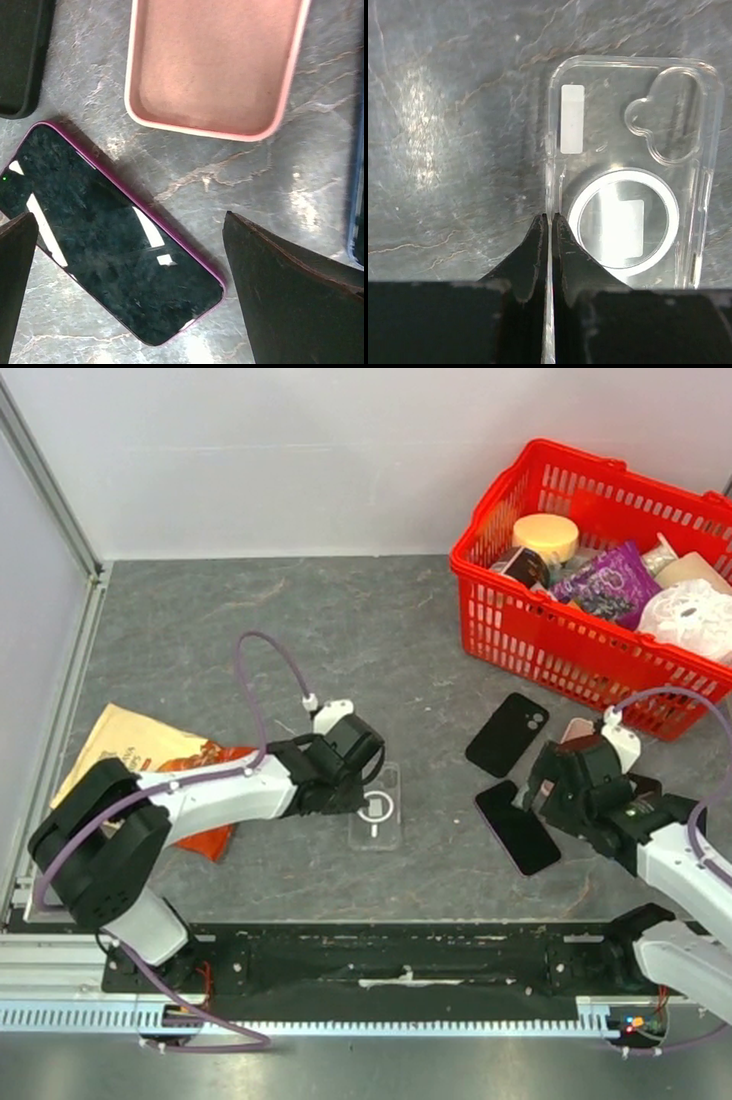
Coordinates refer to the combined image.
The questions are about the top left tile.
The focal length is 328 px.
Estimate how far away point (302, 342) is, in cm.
8.1
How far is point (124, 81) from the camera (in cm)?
17.4
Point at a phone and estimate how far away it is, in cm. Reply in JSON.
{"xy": [105, 262], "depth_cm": 19.7}
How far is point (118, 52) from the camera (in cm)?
17.1
